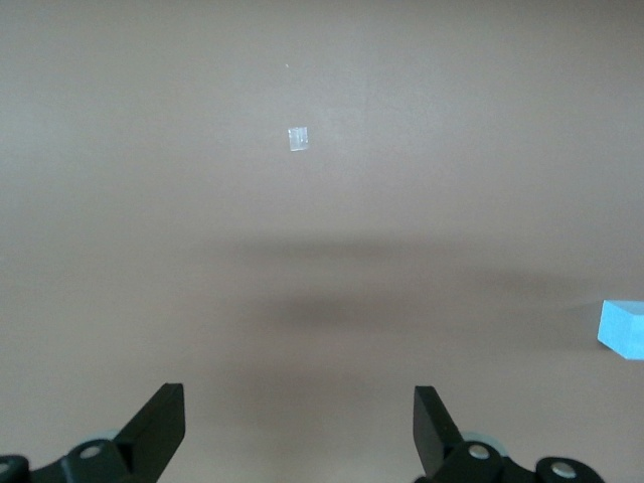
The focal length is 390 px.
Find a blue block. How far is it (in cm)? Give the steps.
Location: (624, 328)
Edge pixels: (620, 300), (620, 355)
Apparent span = 355 - 300 = 55 px
Physical span: about 7.5 cm
Depth = focal length * physical span / apparent span = 390 * 7.5 / 55 = 53.2 cm
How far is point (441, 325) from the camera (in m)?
0.566
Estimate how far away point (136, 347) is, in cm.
59.8
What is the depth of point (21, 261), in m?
0.574
